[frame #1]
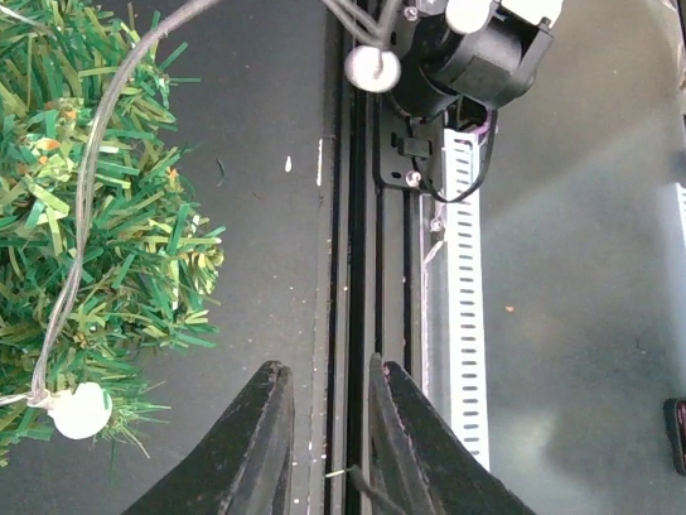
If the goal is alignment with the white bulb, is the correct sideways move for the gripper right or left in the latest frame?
Left
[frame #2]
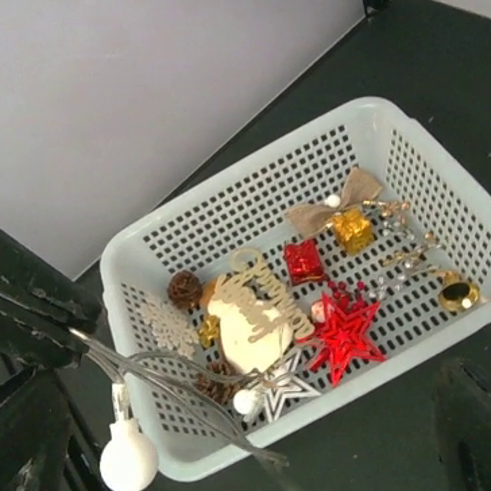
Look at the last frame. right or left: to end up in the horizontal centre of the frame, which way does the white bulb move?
Right
